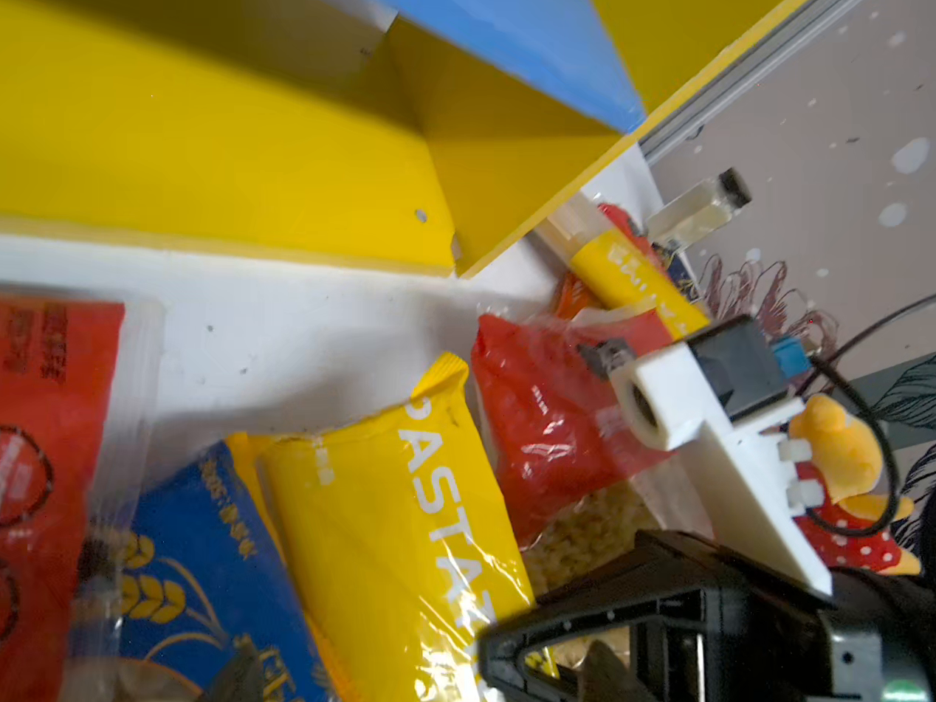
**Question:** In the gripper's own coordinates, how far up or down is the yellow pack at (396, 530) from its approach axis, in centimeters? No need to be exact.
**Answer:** 4 centimeters down.

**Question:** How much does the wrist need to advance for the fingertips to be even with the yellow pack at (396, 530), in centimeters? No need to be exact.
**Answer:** 7 centimeters.

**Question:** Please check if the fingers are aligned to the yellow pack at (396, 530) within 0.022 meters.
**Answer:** No.

